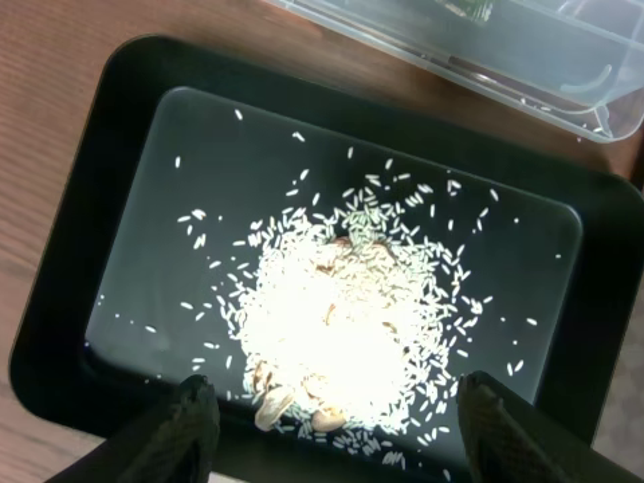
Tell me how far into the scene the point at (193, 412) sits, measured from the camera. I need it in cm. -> 8.3 centimetres.
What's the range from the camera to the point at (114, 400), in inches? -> 9.0 inches.
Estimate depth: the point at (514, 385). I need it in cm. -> 23.6 centimetres.
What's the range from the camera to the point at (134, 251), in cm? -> 24.0 centimetres.
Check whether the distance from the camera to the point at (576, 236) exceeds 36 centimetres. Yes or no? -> No.
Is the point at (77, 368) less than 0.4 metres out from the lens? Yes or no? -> Yes.
